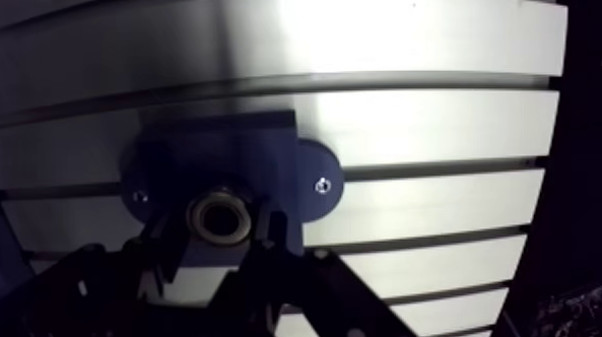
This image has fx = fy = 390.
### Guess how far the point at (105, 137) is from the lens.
18.9cm or so.

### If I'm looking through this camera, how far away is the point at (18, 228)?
I'd estimate 21.3cm.

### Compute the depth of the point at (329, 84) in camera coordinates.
The depth is 18.8cm.

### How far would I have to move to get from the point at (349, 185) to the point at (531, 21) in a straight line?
13.5cm

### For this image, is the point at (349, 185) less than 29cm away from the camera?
yes

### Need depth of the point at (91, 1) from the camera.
It's roughly 16.0cm from the lens.

